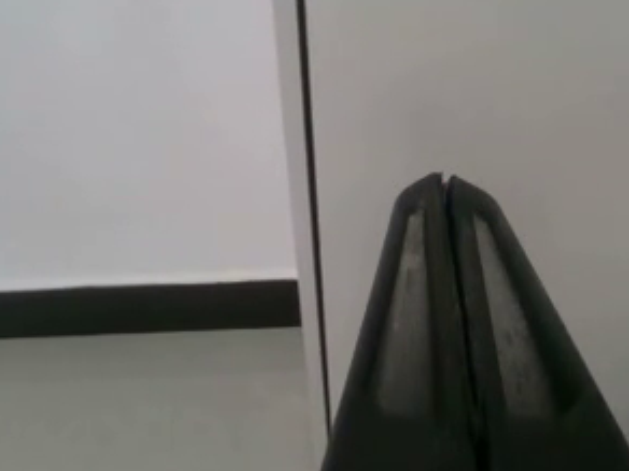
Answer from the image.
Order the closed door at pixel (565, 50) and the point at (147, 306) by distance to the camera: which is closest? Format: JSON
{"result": "closed door at pixel (565, 50)"}
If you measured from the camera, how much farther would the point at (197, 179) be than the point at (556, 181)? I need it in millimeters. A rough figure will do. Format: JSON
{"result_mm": 331}
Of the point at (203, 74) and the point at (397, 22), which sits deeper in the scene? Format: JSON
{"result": "point at (203, 74)"}
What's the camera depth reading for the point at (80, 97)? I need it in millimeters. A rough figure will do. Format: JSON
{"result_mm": 575}
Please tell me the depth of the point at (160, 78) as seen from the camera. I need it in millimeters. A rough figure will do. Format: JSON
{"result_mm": 561}
